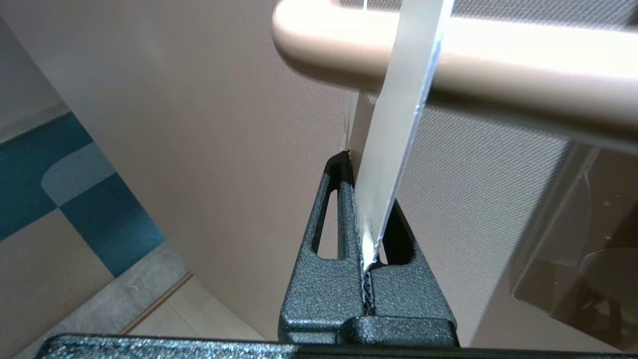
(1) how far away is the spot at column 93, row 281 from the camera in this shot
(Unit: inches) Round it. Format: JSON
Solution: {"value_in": 49}
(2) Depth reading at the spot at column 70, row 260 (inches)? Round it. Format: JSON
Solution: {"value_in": 54}
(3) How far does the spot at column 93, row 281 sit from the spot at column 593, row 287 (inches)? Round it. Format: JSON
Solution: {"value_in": 61}
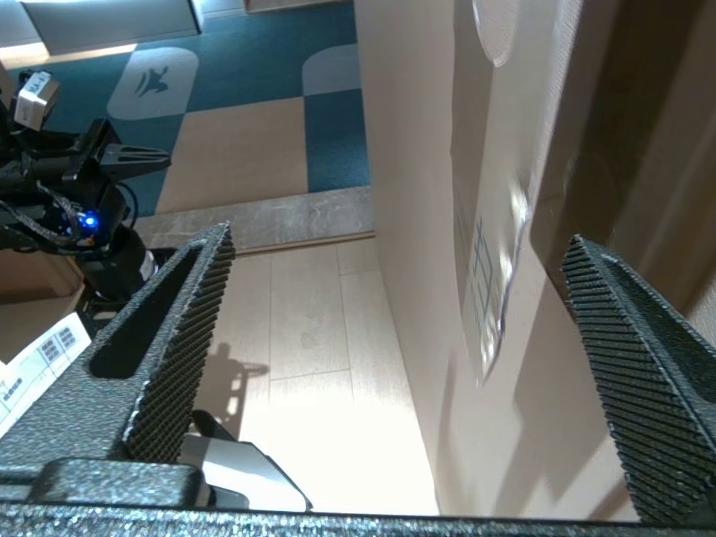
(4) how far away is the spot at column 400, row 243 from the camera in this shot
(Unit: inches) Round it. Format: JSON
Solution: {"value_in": 33}
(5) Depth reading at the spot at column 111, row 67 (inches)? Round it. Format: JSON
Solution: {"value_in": 106}
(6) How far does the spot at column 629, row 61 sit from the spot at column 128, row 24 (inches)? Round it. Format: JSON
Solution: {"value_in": 129}
